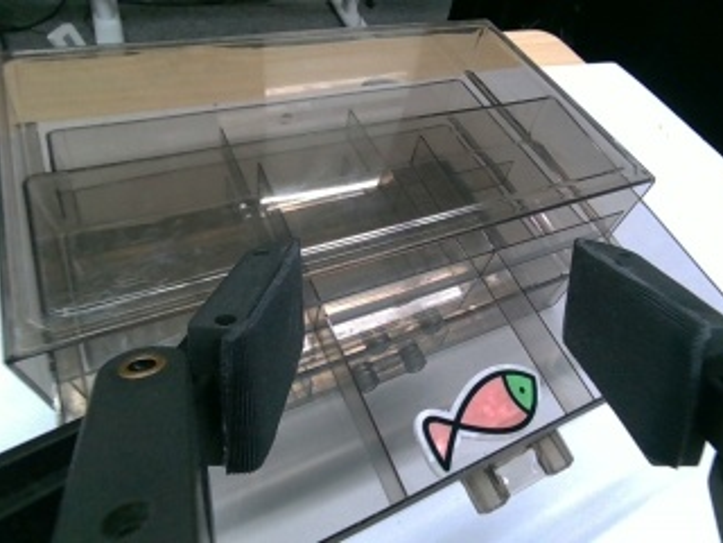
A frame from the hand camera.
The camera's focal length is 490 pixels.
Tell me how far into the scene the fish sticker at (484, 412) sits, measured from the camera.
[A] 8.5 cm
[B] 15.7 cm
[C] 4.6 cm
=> B
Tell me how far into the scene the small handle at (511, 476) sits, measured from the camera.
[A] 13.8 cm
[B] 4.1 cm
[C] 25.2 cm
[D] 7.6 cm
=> A
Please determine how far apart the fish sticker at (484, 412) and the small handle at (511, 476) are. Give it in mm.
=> 23 mm
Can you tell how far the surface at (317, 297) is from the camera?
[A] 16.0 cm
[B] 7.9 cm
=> A
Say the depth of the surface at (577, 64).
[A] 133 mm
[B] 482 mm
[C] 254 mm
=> B
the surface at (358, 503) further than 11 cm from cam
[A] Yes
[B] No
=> A
